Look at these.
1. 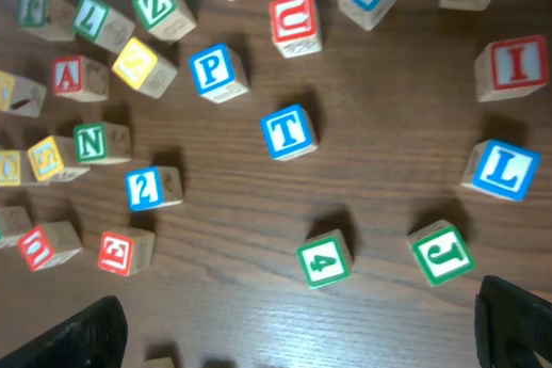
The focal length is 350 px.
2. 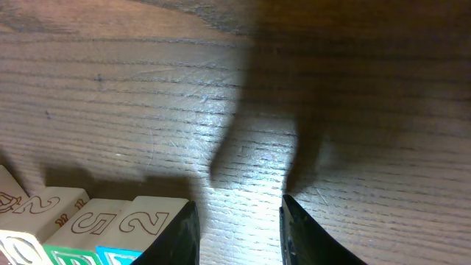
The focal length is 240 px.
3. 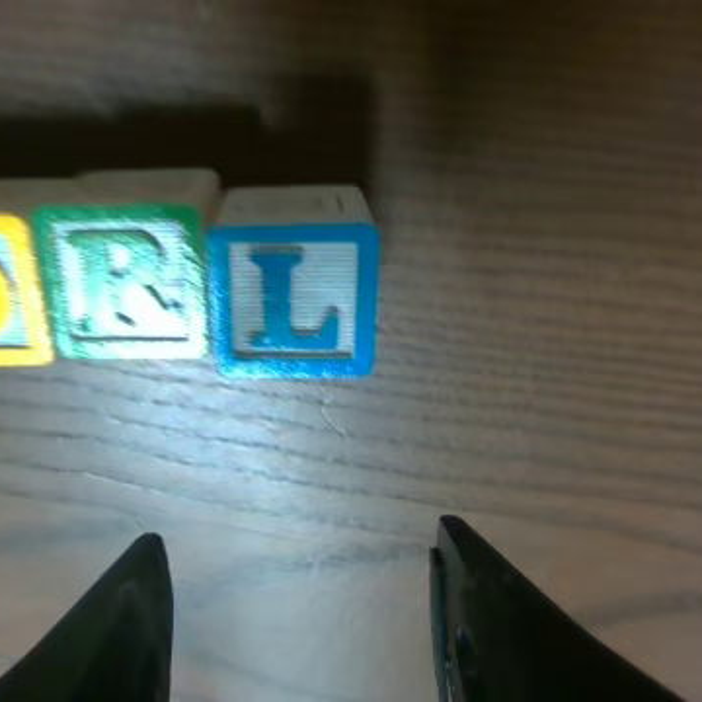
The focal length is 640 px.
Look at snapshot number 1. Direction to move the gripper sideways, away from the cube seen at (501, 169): left.
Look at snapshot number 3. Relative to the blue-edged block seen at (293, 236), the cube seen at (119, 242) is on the left in the image.
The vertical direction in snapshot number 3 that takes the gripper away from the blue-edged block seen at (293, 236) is down.
